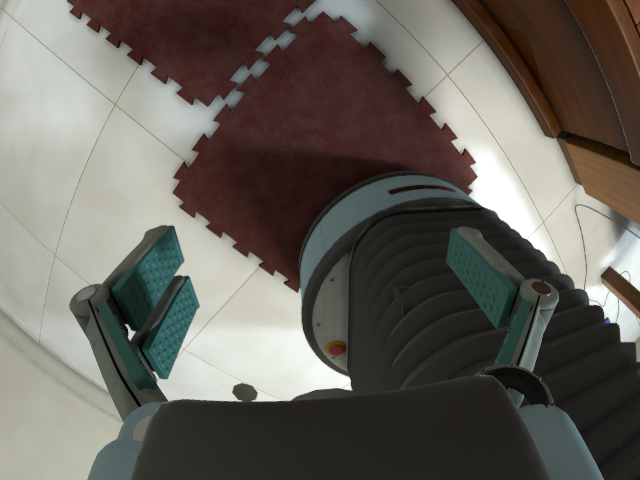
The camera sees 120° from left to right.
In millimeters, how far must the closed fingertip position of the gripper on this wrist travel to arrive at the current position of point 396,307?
232

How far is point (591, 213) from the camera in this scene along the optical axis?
80.5 centimetres

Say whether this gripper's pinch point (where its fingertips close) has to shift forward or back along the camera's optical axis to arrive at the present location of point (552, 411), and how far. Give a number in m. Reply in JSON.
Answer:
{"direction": "back", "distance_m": 0.099}

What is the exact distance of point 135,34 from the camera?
1.678 ft

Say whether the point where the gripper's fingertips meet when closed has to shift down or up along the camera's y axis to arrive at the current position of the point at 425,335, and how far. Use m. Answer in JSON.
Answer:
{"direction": "down", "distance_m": 0.084}

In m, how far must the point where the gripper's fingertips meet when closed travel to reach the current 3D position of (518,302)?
0.083

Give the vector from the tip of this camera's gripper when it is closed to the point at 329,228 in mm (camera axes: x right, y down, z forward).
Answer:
(19, -30, 461)

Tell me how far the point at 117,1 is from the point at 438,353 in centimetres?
92.7

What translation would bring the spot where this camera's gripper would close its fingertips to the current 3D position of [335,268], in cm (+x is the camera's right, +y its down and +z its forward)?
(2.8, 4.2, 40.4)

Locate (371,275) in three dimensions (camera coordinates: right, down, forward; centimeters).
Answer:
(7.3, 5.0, 42.9)

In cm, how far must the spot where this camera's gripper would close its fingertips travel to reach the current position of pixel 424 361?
20.0

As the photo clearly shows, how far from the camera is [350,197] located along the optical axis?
624 mm

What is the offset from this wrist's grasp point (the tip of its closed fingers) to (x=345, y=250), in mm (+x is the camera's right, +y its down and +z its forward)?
(45, 10, 390)

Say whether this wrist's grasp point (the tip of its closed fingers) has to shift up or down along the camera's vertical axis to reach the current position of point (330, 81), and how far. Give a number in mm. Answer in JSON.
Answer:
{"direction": "up", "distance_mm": 354}

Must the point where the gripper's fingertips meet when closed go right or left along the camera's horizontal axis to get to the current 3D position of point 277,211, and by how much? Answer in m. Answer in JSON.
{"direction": "left", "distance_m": 0.103}

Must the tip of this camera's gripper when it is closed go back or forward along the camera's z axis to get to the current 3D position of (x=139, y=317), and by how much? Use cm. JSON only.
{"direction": "back", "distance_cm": 4.4}

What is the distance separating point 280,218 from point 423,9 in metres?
0.622

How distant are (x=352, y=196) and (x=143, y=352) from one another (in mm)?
557

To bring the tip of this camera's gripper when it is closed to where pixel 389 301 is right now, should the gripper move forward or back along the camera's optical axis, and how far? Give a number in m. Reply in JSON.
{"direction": "forward", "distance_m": 0.231}

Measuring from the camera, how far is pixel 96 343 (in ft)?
0.207
